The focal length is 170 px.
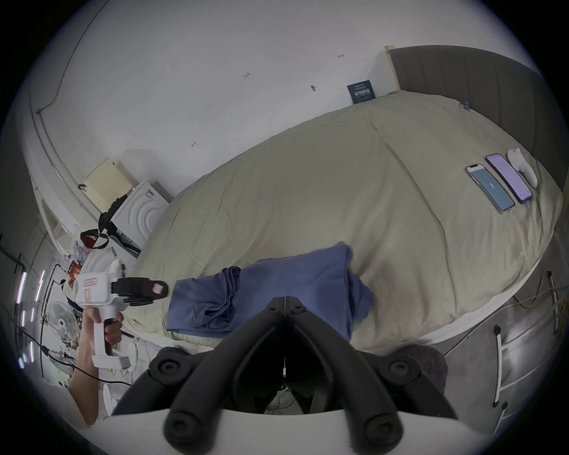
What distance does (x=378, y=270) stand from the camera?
0.229 meters

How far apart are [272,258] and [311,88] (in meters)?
1.132

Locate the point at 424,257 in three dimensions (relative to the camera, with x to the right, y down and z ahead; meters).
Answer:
(0.217, 0.047, 0.199)

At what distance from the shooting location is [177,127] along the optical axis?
1010 mm

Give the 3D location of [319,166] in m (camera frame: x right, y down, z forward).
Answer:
(0.103, -0.183, 0.478)

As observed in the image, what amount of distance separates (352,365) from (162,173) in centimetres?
184.6

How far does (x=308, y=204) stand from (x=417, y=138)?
0.403 meters

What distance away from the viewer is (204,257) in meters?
0.460

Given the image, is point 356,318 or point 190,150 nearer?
point 356,318

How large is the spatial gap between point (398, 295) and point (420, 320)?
5.2 cm

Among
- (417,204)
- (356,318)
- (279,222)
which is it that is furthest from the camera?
(279,222)

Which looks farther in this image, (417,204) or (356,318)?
(417,204)

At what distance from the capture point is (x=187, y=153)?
118.9cm

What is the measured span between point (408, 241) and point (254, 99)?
1.201m

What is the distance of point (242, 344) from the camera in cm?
5.8

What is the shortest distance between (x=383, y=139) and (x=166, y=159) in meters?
1.637

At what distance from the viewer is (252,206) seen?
0.504 metres

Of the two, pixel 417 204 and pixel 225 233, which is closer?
pixel 417 204

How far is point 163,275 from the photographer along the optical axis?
52.6cm

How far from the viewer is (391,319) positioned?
178 mm

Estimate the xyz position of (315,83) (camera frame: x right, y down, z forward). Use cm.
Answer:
(20.1, -94.9, 82.9)

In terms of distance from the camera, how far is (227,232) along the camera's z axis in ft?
1.576

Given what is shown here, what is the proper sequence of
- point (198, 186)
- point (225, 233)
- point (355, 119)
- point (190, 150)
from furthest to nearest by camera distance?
point (190, 150) > point (198, 186) > point (355, 119) > point (225, 233)
